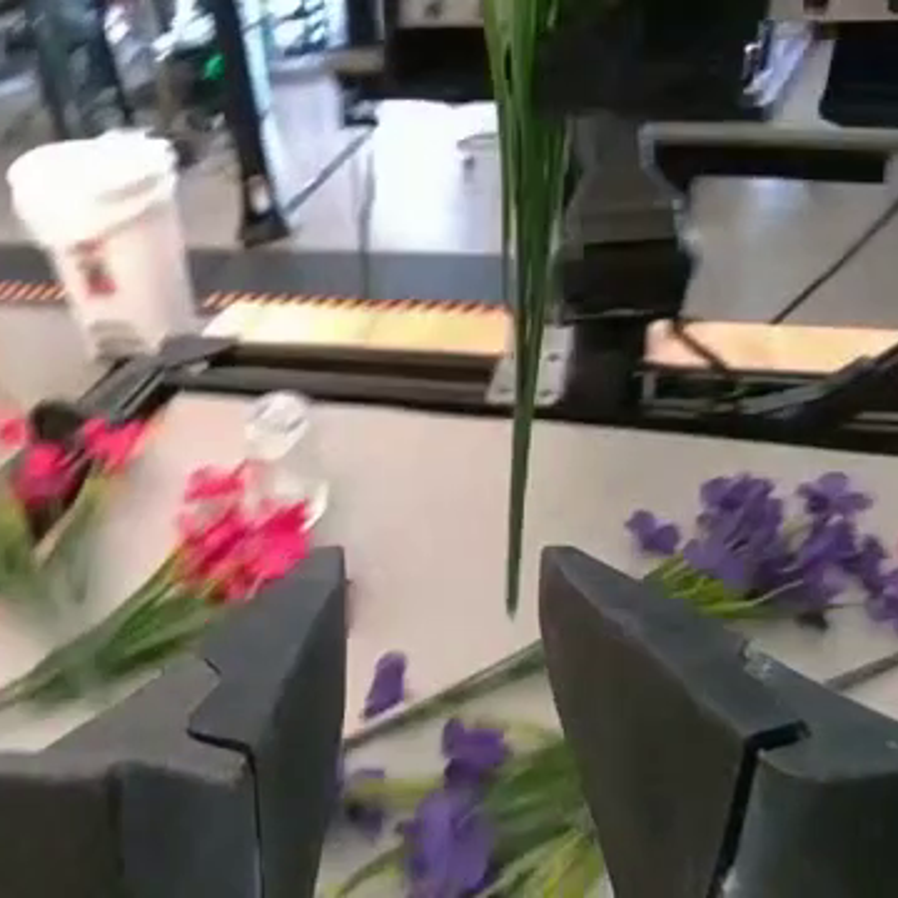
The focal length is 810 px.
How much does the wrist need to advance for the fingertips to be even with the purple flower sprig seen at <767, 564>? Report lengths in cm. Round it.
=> Around 29 centimeters.
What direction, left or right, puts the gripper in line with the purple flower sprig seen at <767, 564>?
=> Right.
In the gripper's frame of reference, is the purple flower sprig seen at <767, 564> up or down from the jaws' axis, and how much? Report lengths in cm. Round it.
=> Down by 14 centimeters.
